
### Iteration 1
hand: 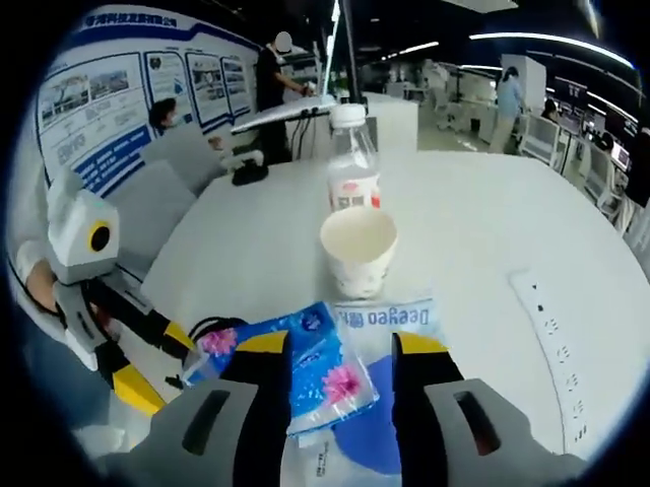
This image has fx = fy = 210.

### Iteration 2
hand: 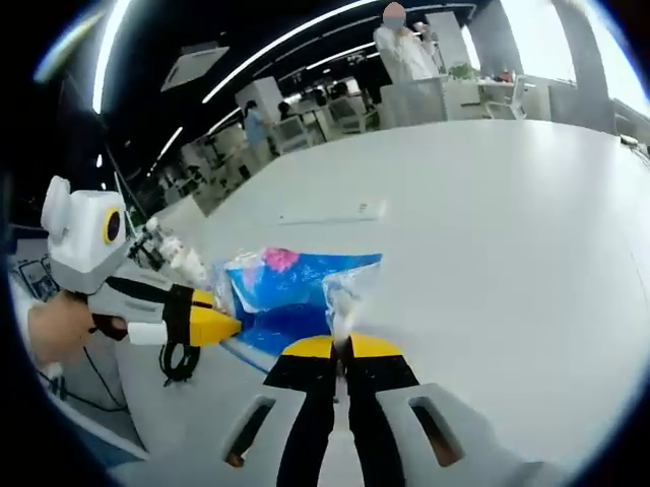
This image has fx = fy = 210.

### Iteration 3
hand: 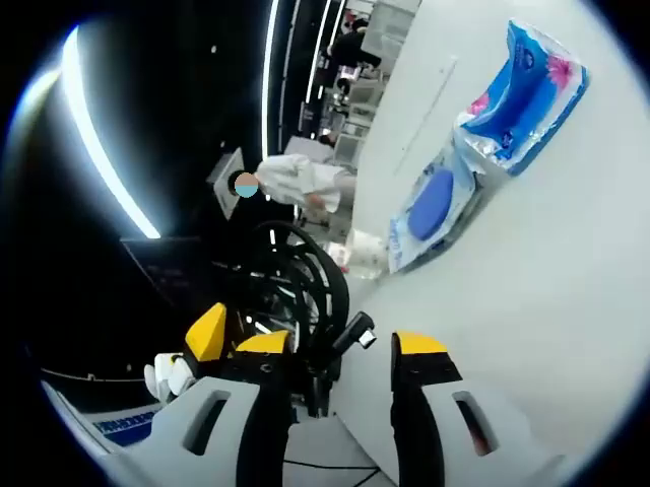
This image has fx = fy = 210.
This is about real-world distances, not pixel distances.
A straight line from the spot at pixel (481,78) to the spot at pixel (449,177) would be 14.4cm long.
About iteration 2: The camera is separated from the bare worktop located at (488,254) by 21.3cm.
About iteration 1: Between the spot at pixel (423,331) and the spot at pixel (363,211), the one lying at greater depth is the spot at pixel (363,211).
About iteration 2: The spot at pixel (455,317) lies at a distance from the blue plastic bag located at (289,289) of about 15.8cm.
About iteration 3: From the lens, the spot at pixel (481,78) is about 16.2cm away.
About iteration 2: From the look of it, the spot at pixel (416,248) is 26.8cm from the camera.
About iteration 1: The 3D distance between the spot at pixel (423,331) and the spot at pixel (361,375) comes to 7.2cm.
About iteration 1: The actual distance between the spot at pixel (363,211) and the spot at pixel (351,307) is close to 9.4cm.
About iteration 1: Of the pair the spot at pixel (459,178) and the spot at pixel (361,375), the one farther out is the spot at pixel (459,178).
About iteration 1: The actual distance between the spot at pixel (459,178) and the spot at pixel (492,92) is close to 488.5cm.
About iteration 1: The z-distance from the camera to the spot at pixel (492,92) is 289.7cm.
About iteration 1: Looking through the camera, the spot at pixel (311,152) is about 183.4cm away.
